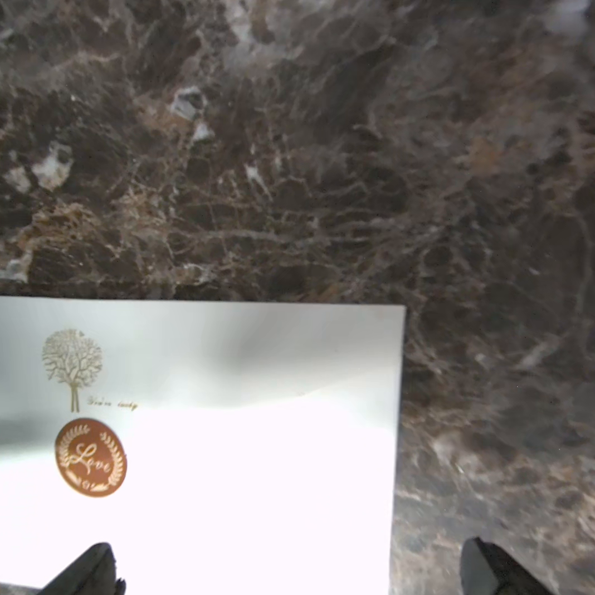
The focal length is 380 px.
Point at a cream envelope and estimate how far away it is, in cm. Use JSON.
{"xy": [185, 433], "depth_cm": 13.8}
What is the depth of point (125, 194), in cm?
13.1
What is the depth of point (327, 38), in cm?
11.3
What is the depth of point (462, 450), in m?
0.121
